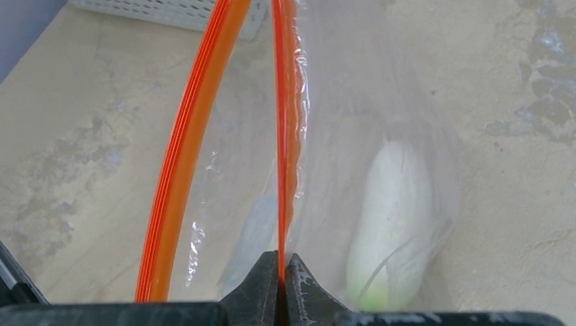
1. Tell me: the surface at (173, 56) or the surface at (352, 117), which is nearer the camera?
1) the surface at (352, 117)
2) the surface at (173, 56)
1
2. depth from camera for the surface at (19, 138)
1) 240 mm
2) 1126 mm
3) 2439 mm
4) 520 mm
4
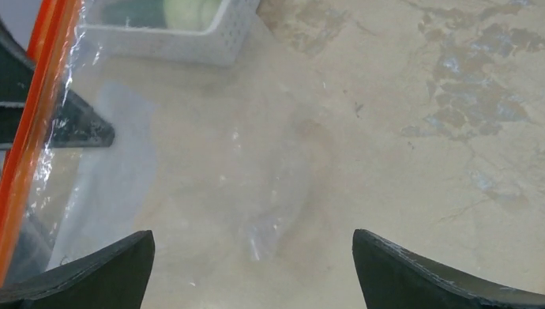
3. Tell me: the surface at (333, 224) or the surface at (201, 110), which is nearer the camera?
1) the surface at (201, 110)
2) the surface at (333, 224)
2
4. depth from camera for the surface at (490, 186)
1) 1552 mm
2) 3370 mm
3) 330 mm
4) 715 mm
3
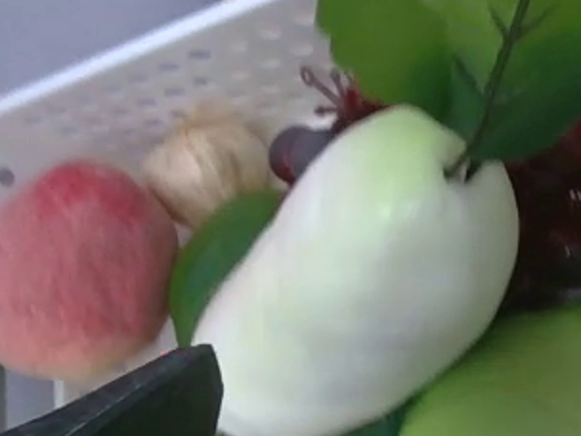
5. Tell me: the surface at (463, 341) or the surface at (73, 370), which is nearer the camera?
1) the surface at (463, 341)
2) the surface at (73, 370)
1
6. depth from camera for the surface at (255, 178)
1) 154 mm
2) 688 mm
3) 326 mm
3
